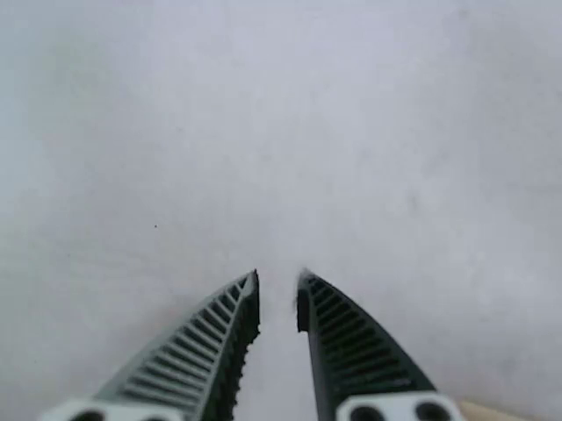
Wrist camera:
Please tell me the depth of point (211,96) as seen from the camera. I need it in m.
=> 0.169 metres
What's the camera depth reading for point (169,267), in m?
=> 0.156 metres
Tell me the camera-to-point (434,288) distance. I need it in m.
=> 0.155 metres
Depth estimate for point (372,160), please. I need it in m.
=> 0.165 metres
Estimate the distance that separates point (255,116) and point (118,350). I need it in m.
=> 0.107 metres
